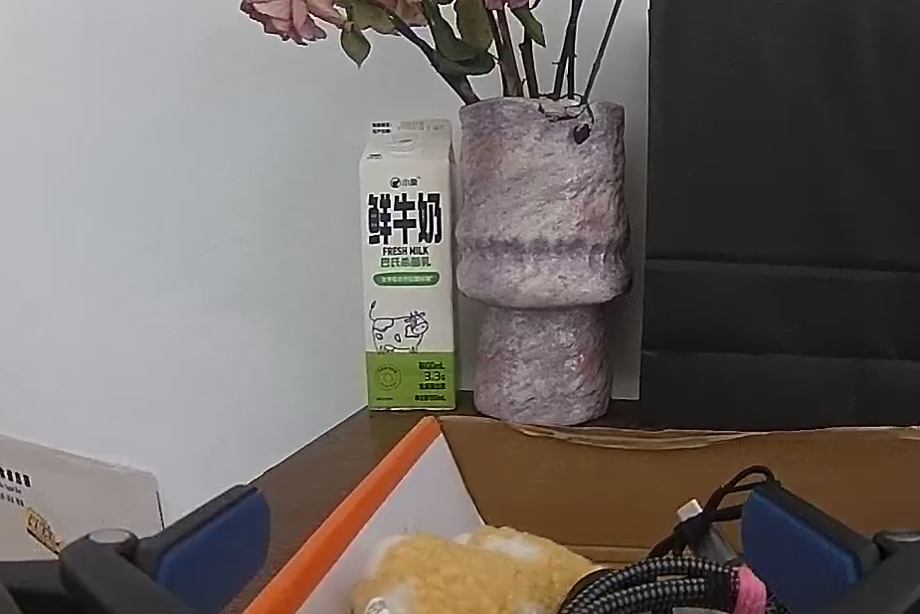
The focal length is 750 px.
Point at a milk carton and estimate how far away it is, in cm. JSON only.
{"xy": [405, 169], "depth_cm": 57.8}
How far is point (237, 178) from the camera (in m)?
0.731
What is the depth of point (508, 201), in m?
0.529
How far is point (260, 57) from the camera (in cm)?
70.3
